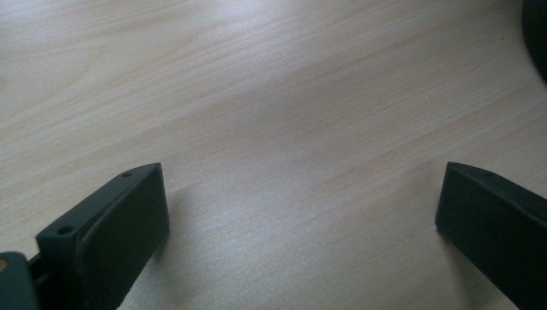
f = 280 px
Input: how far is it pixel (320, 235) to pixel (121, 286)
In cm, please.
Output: 6.4 centimetres.
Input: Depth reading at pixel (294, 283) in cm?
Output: 9.5 centimetres.
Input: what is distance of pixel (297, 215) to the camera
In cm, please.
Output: 10.5 centimetres.
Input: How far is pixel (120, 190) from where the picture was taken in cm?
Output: 7.0 centimetres.
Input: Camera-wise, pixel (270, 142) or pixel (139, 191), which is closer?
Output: Pixel (139, 191).
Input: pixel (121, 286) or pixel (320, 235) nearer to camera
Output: Pixel (121, 286).
